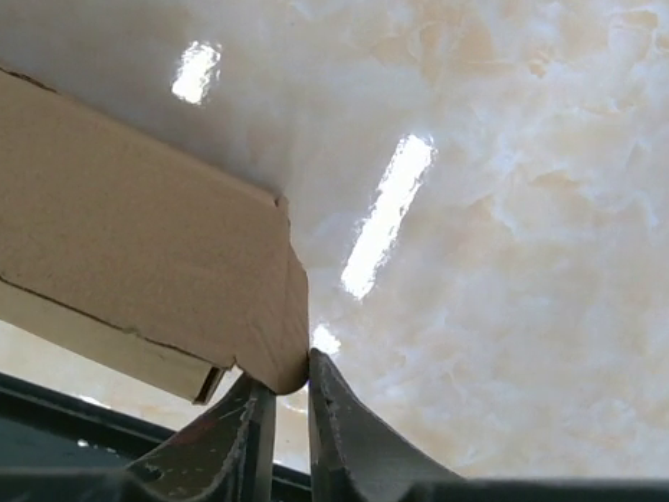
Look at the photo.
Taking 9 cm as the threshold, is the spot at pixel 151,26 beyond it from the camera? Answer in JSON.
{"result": true}
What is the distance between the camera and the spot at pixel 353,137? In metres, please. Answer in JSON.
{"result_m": 0.236}
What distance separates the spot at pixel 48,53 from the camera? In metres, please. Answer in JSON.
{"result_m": 0.214}
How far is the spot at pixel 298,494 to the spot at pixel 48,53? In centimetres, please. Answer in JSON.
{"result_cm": 23.0}
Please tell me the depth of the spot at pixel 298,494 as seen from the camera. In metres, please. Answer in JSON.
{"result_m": 0.281}
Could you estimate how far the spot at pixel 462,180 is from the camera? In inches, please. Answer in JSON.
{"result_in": 9.7}
